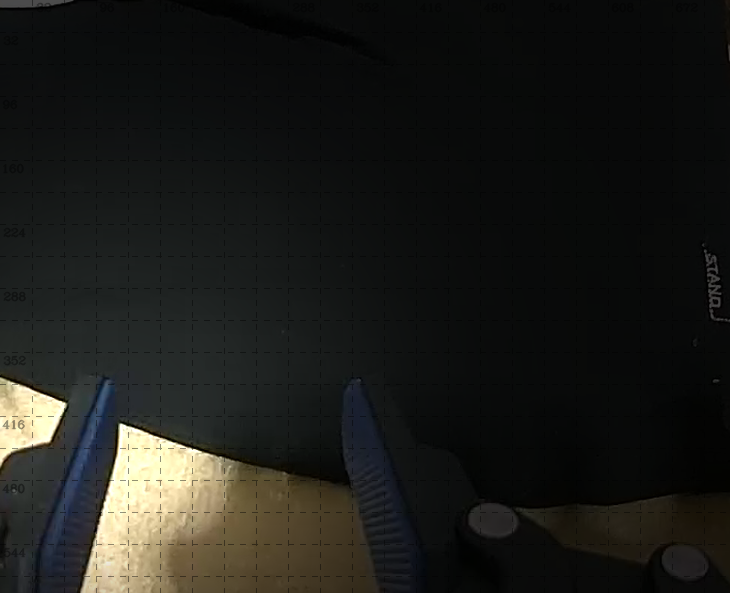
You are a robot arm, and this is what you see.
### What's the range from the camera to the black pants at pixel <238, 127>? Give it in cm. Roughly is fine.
30 centimetres.

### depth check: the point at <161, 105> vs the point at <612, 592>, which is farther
The point at <161, 105>.

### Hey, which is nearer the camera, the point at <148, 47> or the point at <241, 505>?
The point at <241, 505>.

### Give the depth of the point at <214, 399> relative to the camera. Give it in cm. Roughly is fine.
26 centimetres.

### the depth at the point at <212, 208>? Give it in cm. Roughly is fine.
28 centimetres.

